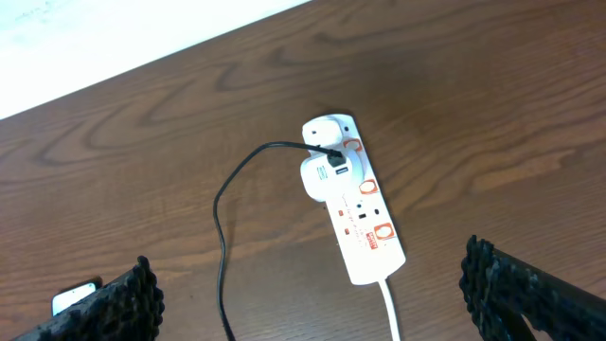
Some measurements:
**Question:** How far from the tips of my gripper is the white adapter seen at (339, 179) (metres)?
**Answer:** 0.246 meters

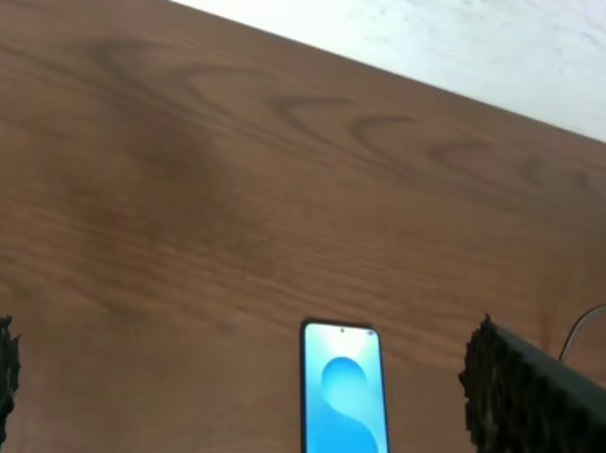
**Question:** How far from the tips of my gripper is the phone (metres)?
**Answer:** 0.392 meters

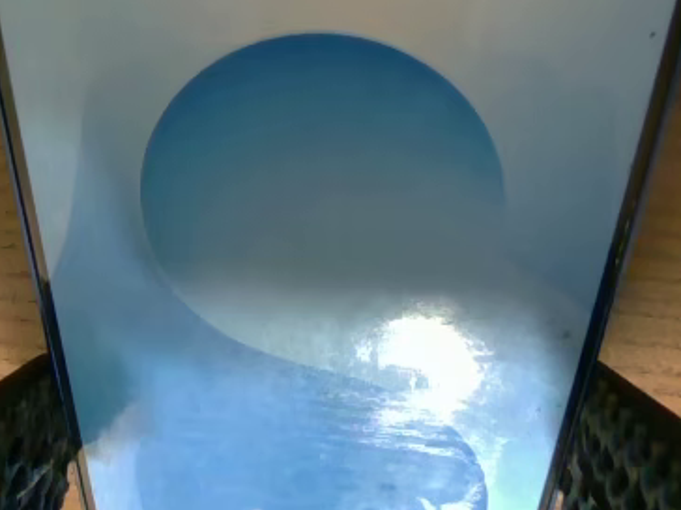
**Question:** How far from the tips of my gripper is the phone (metres)?
**Answer:** 0.058 meters

